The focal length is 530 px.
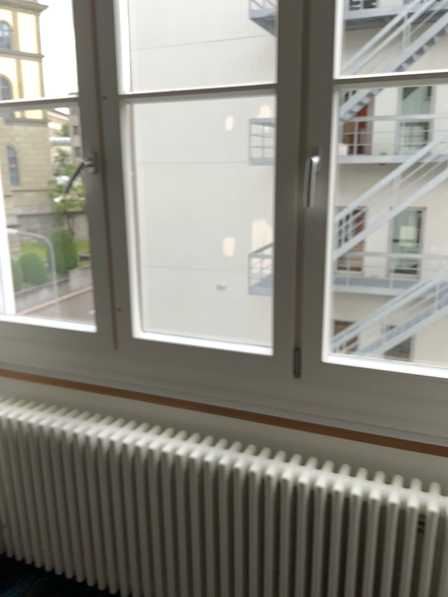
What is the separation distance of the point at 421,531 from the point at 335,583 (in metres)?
0.28

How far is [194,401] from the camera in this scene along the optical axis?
5.56ft

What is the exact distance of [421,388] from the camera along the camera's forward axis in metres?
1.40

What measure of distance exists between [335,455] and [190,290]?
91.3 inches

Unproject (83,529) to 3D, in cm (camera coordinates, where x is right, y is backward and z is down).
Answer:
(-48, -181, 79)

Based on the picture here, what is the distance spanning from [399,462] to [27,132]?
1.87m

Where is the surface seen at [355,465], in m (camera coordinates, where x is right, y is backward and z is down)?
(0.37, -1.49, 0.47)

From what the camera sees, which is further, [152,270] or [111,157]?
[152,270]

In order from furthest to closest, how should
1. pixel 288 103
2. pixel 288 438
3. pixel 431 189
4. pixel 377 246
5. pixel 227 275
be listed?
1. pixel 377 246
2. pixel 227 275
3. pixel 431 189
4. pixel 288 438
5. pixel 288 103

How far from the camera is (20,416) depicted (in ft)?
5.99

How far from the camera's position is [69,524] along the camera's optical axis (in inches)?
72.3

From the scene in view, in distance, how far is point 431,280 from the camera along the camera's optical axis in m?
3.03

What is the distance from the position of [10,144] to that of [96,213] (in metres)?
0.71

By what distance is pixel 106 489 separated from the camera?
1.73 meters

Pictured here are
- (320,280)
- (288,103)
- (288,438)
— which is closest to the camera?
(288,103)

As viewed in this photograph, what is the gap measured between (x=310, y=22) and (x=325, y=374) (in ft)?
2.99

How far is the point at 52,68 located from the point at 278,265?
149cm

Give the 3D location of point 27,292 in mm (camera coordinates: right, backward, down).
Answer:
(-847, -2284, -24)

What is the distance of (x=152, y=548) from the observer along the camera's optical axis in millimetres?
1709

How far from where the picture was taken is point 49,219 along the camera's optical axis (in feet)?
7.81

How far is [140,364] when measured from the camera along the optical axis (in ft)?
5.79

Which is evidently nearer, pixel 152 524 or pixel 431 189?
pixel 152 524

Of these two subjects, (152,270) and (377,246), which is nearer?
(152,270)
